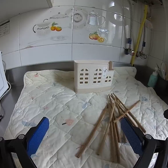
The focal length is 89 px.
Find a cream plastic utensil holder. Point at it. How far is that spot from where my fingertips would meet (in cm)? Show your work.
Where the fingertips would meet: pixel (84, 115), depth ~ 13.1 cm
Cream plastic utensil holder: pixel (93, 76), depth ~ 38.8 cm
Ahead = object depth - fingertip depth = 38.8 - 13.1 = 25.7 cm
Right of the fingertips ~ 3.7 cm
Down from the fingertips ~ -10.6 cm
Distance = sqrt(ahead**2 + right**2 + down**2) = sqrt(25.7**2 + 3.7**2 + (-10.6)**2) = 28.0 cm
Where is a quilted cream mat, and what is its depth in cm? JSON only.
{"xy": [55, 103], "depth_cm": 34.2}
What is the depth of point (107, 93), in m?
0.43
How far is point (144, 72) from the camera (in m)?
0.65
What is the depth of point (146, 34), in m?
0.48
